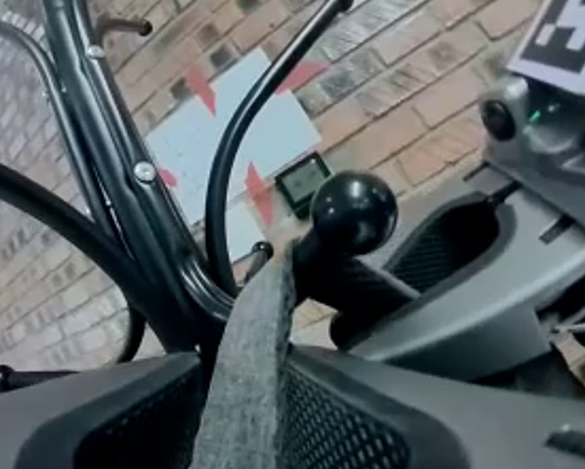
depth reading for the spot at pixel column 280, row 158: 54.0 centimetres
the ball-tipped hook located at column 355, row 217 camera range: 8.4 centimetres
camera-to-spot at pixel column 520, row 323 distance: 9.2 centimetres
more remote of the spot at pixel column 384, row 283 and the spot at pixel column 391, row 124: the spot at pixel column 391, row 124
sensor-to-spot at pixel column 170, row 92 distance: 56.4 centimetres
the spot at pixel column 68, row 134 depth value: 16.7 centimetres
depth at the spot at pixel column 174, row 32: 54.2 centimetres
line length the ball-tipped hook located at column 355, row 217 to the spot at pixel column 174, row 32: 66.0 centimetres
